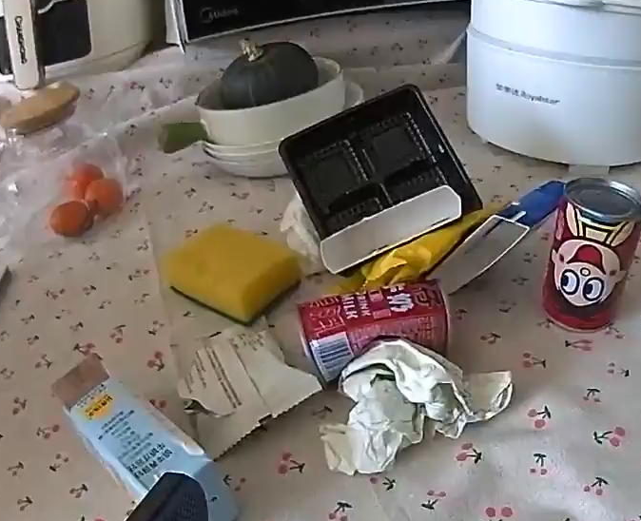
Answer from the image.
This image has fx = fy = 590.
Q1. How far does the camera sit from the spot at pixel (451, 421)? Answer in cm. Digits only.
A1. 29.5

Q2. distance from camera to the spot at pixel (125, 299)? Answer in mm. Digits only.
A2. 438

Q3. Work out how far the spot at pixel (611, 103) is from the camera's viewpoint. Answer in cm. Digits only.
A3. 46.8

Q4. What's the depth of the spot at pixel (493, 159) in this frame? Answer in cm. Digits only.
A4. 55.3

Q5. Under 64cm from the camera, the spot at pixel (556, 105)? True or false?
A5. true

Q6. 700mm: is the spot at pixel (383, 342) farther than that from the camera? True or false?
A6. false

